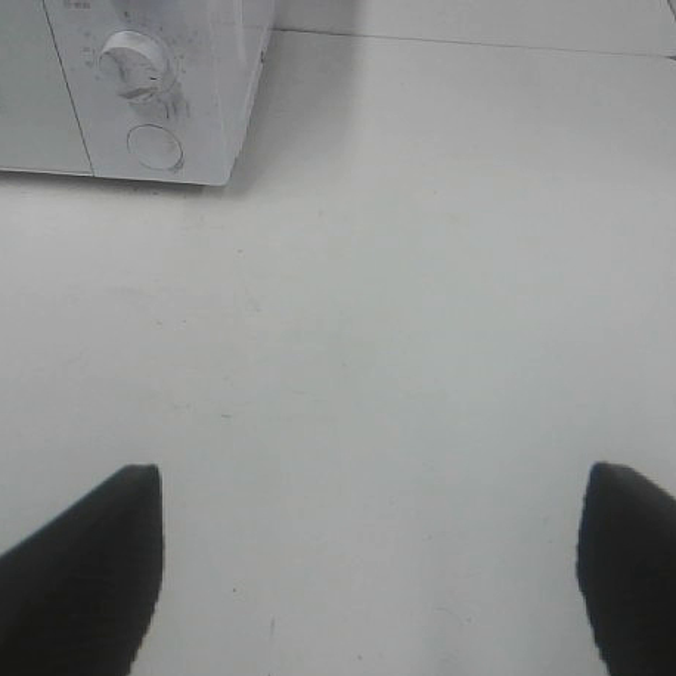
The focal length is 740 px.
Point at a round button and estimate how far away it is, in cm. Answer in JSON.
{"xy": [154, 143], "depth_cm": 48.9}
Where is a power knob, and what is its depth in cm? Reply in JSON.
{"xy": [133, 59], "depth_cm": 42.4}
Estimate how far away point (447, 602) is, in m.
0.35
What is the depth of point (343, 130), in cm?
59.1
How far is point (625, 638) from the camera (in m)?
0.10
